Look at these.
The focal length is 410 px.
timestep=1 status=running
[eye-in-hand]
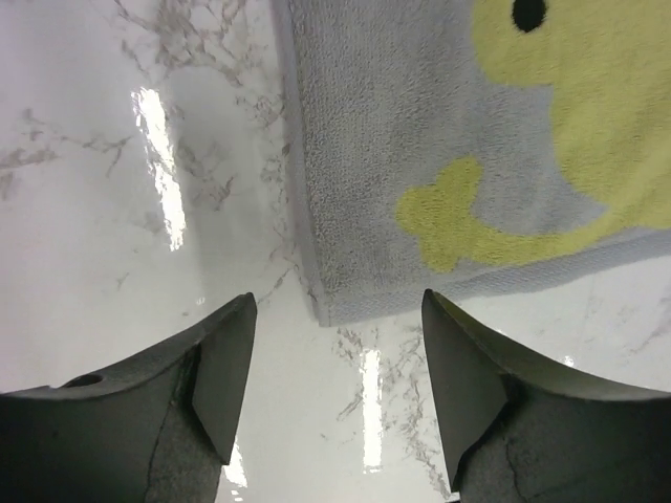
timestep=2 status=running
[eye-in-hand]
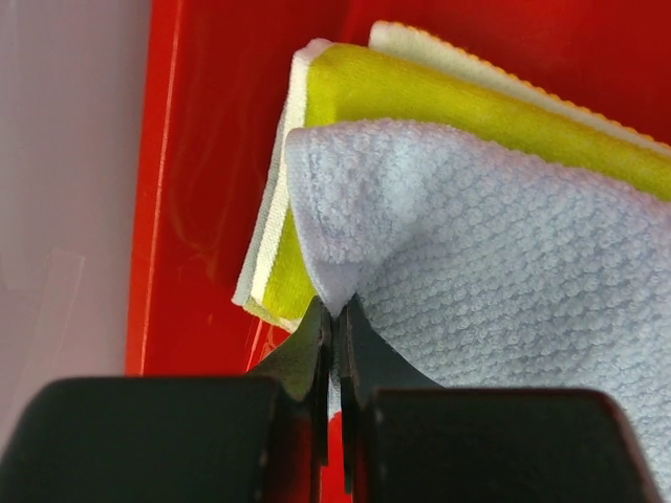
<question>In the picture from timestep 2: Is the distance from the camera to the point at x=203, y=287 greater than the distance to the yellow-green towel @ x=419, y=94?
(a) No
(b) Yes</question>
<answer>b</answer>
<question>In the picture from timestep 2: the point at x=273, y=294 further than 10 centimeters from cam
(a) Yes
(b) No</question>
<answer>a</answer>
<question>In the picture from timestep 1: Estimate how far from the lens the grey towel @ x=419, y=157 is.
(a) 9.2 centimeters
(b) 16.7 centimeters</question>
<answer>b</answer>
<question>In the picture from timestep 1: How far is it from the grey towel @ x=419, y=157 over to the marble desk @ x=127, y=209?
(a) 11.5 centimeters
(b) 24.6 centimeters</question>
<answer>a</answer>
